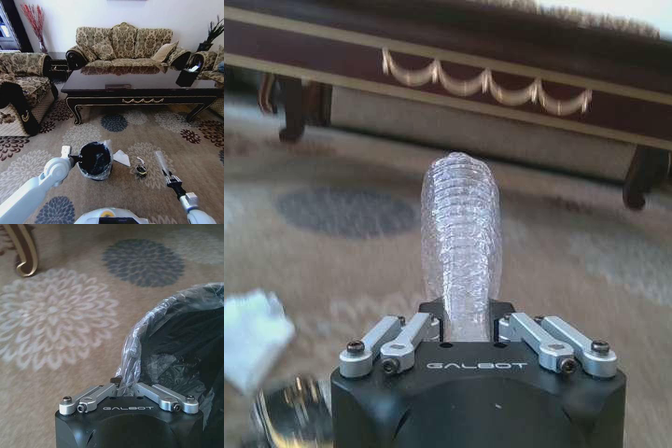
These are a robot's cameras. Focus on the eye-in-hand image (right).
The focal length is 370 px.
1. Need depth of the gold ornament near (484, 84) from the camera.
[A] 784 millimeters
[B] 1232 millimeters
A
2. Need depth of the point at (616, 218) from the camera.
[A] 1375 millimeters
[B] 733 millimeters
A
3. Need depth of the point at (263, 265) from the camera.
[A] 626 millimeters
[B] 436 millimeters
A
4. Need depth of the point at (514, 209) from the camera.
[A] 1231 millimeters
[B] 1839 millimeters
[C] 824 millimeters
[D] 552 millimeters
A
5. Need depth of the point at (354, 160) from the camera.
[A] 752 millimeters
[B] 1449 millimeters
B
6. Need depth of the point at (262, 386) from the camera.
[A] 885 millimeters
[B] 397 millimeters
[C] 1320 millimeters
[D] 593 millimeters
B
